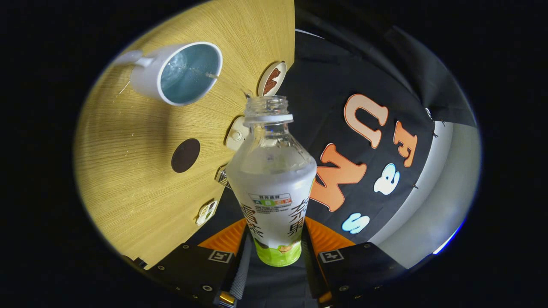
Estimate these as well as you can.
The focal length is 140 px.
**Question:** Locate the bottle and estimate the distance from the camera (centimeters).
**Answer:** (274, 192), 7.4 centimeters

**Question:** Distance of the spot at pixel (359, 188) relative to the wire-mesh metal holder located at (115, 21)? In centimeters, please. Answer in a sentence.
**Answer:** There isn't a wire-mesh metal holder in this view.

